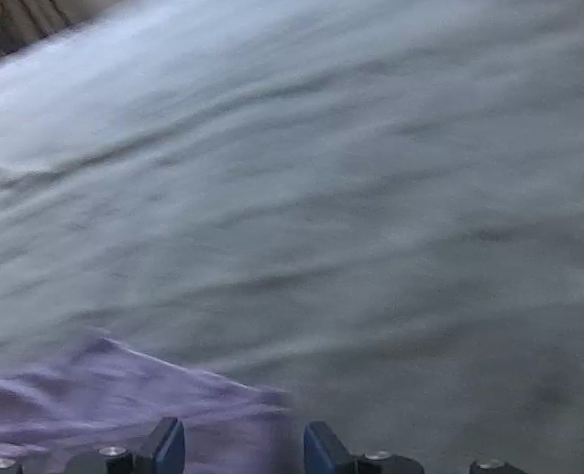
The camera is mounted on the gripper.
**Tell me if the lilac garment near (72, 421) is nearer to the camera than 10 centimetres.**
No.

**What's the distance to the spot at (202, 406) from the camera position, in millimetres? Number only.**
201

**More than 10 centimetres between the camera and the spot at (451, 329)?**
Yes.

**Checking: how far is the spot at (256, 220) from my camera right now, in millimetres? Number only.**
297

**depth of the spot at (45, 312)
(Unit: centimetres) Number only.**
30.5

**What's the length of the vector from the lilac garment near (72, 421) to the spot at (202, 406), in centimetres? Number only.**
7.2

